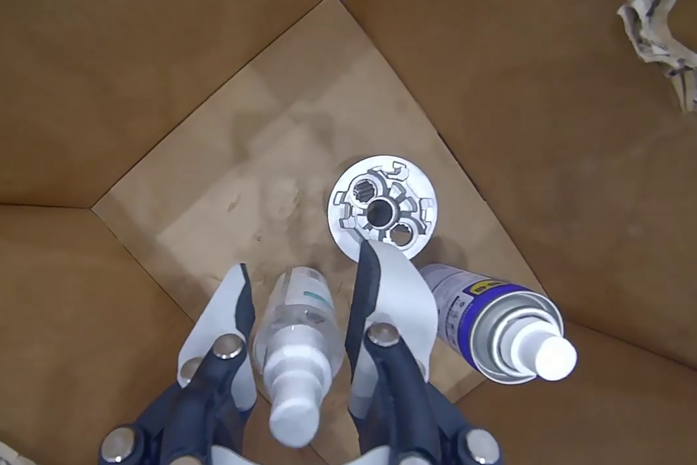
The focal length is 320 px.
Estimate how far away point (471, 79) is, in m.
0.158
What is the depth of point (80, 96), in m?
0.130
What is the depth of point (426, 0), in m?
0.140
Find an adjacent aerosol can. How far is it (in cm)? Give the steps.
Position in the image: (478, 325)
Endpoints: (482, 374), (507, 283)
Size in the image = √((507 − 482)² + (374 − 283)²) = 94 px
Actual size ≈ 4.3 cm
Distance = focal length × actual size ÷ size in the image = 320 × 4.3 ÷ 94 = 14.6 cm
